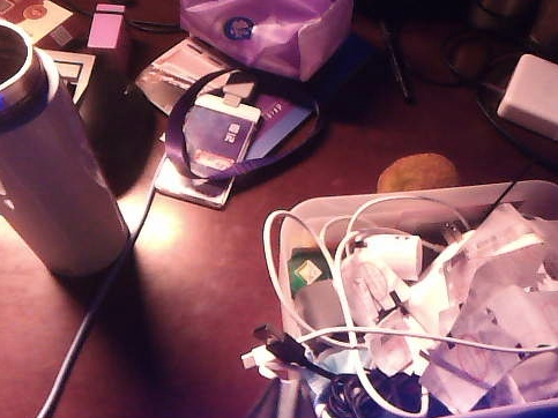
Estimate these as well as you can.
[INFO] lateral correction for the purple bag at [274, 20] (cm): 5 to the left
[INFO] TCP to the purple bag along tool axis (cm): 41
